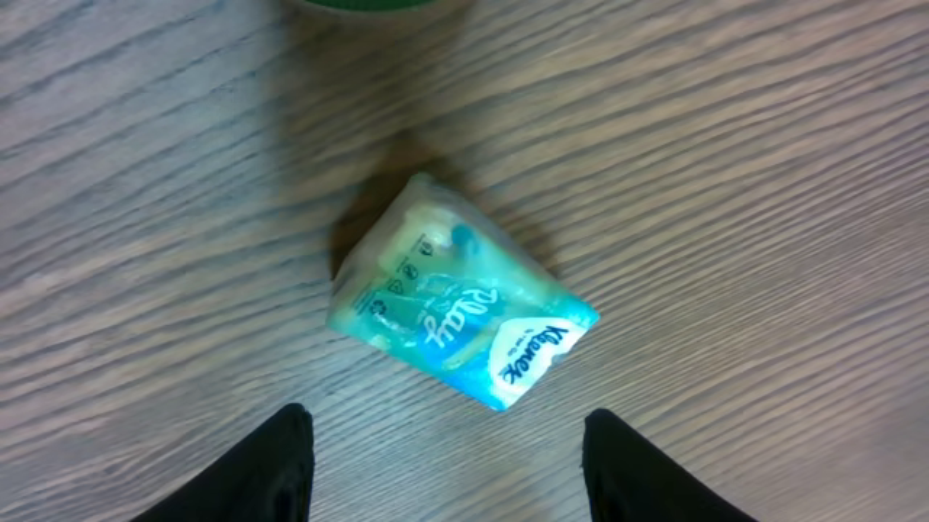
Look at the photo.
Query: How long is it, the tissue pack?
A: 0.052 m B: 0.076 m
Result: B
Query: the tissue pack, width
A: 0.102 m B: 0.206 m C: 0.050 m D: 0.417 m
Result: C
Query: how far away is the tissue pack from the camera in this shot
A: 0.144 m B: 0.602 m C: 0.295 m
Result: A
